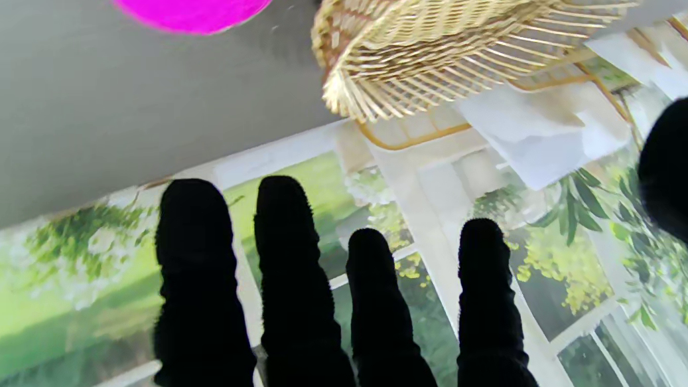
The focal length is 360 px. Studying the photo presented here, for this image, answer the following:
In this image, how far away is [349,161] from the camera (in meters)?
0.544

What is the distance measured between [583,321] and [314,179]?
0.475 metres

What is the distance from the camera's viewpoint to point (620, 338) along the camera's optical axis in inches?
21.16

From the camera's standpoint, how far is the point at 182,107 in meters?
0.359

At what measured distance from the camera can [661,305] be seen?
1.912 ft

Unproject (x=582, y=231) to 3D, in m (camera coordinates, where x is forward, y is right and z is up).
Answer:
(0.577, 0.406, -0.064)

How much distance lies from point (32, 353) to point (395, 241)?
1.513 feet

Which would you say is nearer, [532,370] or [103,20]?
[103,20]

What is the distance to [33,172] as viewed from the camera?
366 millimetres

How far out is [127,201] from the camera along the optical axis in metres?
0.516

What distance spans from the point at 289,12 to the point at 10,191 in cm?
32.9

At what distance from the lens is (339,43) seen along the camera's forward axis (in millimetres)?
235

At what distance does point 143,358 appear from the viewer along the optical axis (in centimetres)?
46.0

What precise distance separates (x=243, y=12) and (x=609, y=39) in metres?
0.793

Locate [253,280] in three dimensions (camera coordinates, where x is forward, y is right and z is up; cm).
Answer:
(49.1, -11.8, -11.6)

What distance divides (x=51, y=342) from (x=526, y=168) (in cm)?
68.9

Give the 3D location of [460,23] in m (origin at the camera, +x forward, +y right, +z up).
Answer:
(0.359, 0.118, 0.170)

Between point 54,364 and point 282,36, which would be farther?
point 54,364

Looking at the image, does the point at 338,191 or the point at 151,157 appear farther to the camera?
the point at 338,191

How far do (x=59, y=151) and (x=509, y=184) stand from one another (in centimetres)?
55.8

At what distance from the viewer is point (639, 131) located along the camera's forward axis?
661mm

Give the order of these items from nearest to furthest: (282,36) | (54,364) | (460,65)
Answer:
(282,36) < (460,65) < (54,364)

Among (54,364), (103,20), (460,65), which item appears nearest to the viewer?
(103,20)
